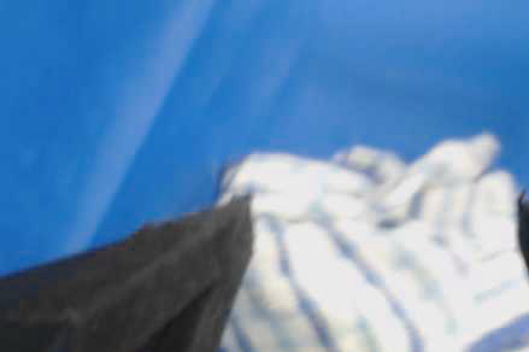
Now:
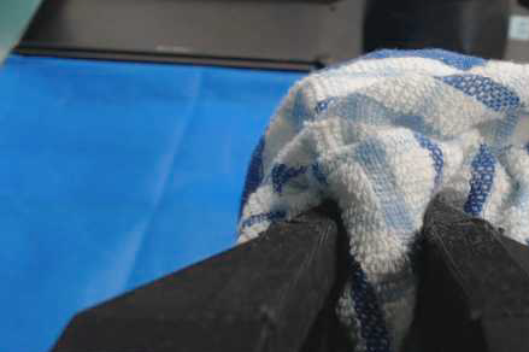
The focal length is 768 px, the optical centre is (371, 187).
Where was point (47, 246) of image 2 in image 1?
out of view
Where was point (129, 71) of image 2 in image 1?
out of view
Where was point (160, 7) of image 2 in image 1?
out of view
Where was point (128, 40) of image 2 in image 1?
out of view
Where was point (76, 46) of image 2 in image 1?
out of view
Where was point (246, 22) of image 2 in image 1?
out of view
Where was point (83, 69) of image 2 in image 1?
out of view
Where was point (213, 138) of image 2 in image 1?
out of view
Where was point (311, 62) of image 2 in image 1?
out of view
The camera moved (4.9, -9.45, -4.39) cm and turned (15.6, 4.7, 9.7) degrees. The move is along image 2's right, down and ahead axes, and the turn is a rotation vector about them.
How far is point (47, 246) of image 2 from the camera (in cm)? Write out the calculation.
Match in image 1: out of view, so can't triangulate
Estimated depth ≈ 52.0 cm
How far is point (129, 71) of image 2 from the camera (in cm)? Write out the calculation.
Match in image 1: out of view, so can't triangulate
Estimated depth ≈ 67.5 cm
